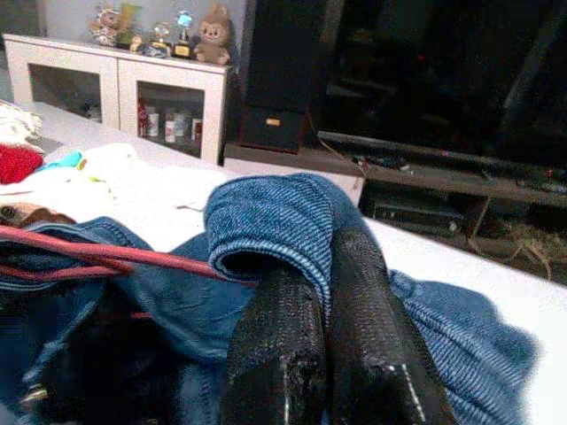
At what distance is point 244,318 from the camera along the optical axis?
6.6 centimetres

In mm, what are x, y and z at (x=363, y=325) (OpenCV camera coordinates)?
(14, 20, 61)

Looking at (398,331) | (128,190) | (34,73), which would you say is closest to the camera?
(398,331)

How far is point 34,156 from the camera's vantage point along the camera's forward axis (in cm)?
68.0

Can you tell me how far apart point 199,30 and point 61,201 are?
1.070m

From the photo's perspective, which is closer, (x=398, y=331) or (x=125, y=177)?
(x=398, y=331)

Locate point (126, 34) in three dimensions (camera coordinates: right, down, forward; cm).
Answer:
(-61.3, -67.0, 139.2)

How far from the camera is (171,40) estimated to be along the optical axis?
4.566 feet

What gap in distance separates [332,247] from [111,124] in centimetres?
136.5

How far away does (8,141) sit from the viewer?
69.6cm

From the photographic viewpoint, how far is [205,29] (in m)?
1.363

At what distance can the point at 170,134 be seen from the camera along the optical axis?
1333 millimetres

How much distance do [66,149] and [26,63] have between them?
622 millimetres

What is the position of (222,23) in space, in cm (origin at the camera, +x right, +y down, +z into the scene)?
(-23.0, -68.9, 135.0)

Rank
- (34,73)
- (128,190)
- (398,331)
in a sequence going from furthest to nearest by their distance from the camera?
(34,73)
(128,190)
(398,331)

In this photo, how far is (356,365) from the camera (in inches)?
2.23

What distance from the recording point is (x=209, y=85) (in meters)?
1.221

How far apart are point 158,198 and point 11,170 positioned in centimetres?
26.4

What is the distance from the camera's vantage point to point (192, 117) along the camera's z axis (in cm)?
132.8

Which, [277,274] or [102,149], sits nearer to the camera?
[277,274]

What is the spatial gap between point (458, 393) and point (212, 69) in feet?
4.105
